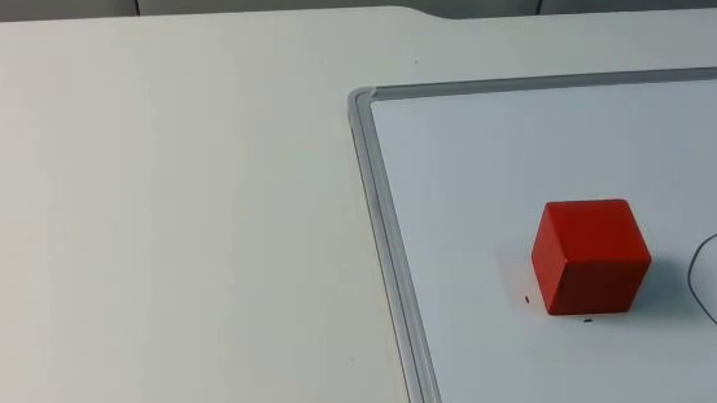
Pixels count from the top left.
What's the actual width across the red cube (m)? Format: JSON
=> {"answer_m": 0.073}
